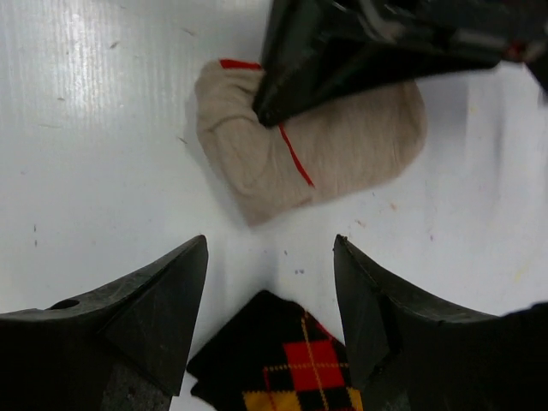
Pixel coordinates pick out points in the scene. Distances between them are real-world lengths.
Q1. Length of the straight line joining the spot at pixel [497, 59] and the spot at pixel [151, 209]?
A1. 18.2cm

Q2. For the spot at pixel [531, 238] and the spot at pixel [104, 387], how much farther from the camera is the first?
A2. 20.3cm

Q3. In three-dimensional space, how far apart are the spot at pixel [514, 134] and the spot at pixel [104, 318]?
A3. 29.5cm

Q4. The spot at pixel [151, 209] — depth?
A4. 19.0cm

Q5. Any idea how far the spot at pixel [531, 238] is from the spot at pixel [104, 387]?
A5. 31.5cm

